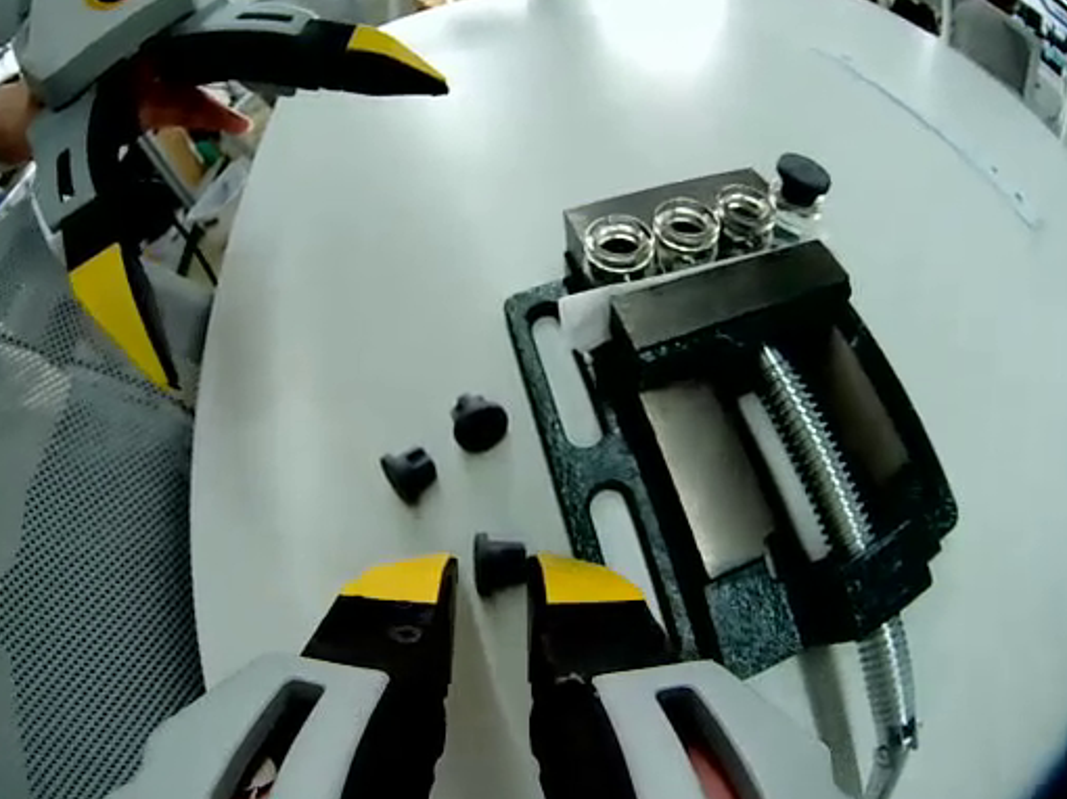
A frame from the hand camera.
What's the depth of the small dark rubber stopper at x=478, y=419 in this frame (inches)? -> Its depth is about 5.7 inches.
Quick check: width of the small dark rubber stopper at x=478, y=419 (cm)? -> I'd put it at 1.8 centimeters.
